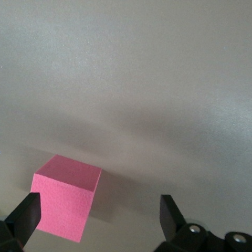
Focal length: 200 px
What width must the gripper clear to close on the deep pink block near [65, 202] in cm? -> 6.1
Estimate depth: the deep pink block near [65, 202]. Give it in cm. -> 19.7
